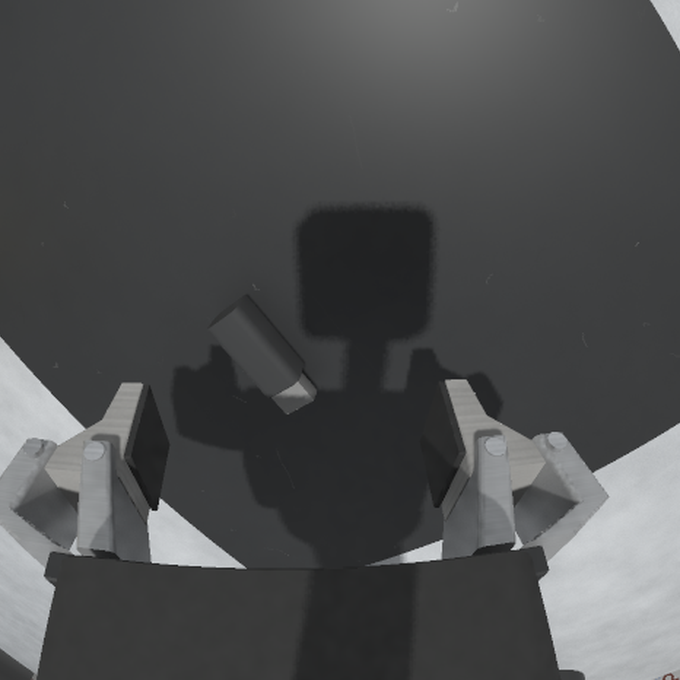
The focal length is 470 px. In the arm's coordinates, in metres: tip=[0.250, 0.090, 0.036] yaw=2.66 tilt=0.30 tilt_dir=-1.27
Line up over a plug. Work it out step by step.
Plug: pixel (263, 355)
Where the gripper would land: (329, 310)
Offset right in the image ≈ -0.021 m
Offset up in the image ≈ -0.012 m
Image right, in the arm's axes = (cos(yaw), sin(yaw)) = (cos(2.66), sin(2.66)) = (-0.886, 0.463)
Image up, in the arm's axes = (-sin(yaw), cos(yaw)) = (-0.463, -0.886)
Move = offset right · image right + offset up · image up = -0.021 · (-0.886, 0.463) + (-0.012) · (-0.463, -0.886) = (0.024, 0.001) m
New position = tip + move = (0.250, 0.090) + (0.024, 0.001) = (0.274, 0.091) m
Length of the move = √(0.024² + 0.001²) = 0.024 m
Lined up before moving (within 0.02 m)? 0.024 ≥ 0.02, so no
